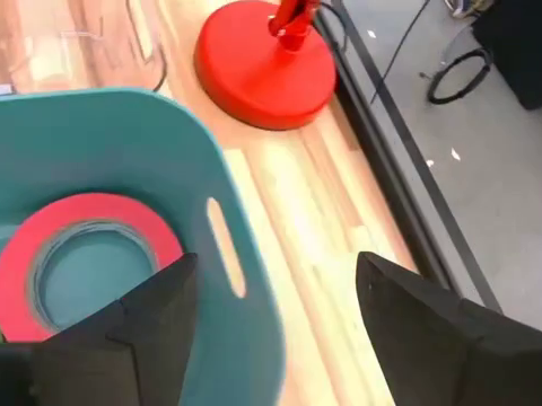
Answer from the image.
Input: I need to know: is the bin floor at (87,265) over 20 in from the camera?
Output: No.
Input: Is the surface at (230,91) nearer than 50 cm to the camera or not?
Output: Yes.
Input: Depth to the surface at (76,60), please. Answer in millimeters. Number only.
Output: 318
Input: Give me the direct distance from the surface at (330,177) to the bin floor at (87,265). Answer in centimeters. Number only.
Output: 23.6
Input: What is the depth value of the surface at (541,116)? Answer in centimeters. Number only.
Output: 210.6
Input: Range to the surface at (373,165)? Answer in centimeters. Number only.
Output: 39.5
